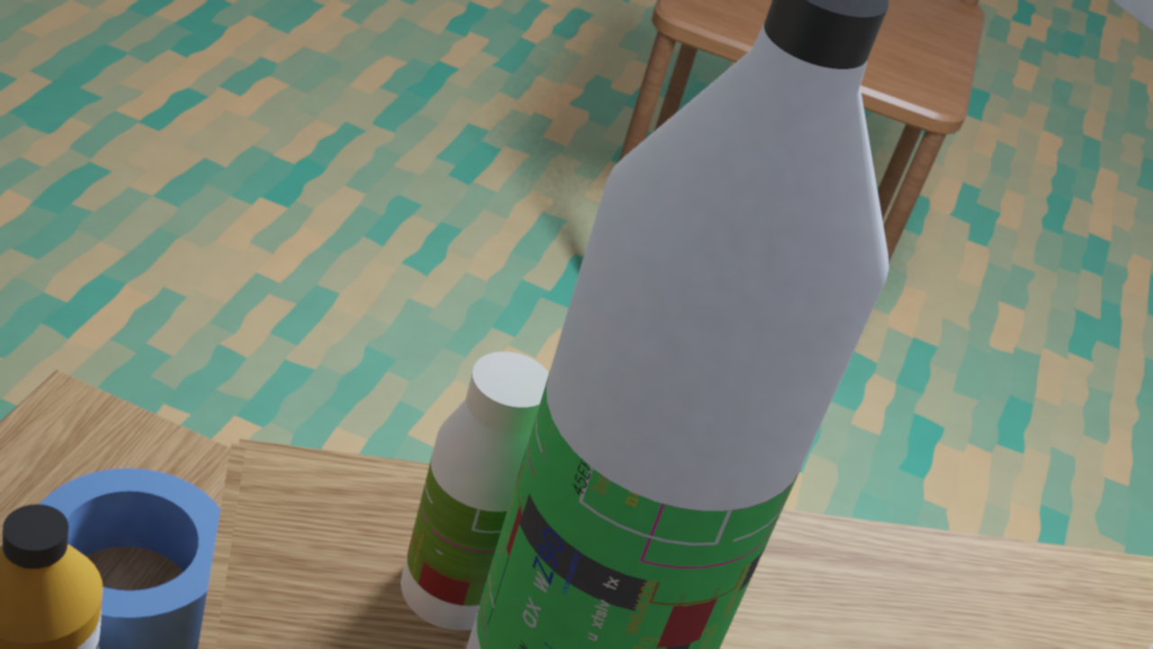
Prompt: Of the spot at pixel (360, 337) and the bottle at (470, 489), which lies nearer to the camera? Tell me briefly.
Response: The bottle at (470, 489) is the nearer one.

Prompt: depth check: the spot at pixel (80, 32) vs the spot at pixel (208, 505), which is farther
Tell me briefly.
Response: The spot at pixel (80, 32) is further.

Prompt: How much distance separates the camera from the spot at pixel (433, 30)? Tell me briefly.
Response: About 2.85 m.

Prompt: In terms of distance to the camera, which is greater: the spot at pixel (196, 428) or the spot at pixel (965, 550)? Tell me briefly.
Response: I'd go with the spot at pixel (196, 428).

